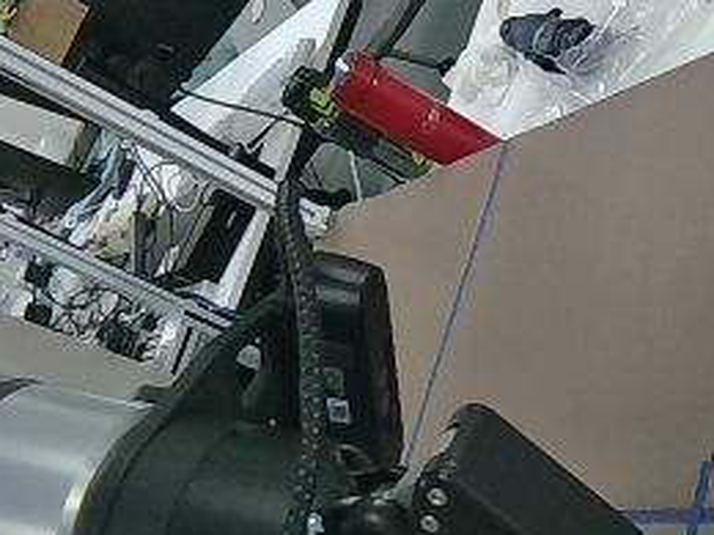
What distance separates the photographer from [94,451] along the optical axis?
0.364m

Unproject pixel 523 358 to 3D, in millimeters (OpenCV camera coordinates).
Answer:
(142, 78, 1078)

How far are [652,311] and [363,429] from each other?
579 mm

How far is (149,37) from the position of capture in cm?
239.1

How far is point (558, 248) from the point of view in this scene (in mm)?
1109

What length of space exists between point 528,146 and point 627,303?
30.5cm

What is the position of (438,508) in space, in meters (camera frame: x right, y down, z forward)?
(0.019, 0.057, 0.298)

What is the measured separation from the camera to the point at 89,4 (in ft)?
7.679

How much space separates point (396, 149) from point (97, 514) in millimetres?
1213

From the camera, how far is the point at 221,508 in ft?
1.123

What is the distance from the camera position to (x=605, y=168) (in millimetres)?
1098

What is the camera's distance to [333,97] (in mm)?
1454

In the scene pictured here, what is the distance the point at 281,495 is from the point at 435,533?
0.171 ft

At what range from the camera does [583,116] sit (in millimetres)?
1176

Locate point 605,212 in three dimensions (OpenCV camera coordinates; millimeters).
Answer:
(211, -47, 1066)

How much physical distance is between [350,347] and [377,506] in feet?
0.275

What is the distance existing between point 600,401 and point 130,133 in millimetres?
763

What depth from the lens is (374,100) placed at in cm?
144.5
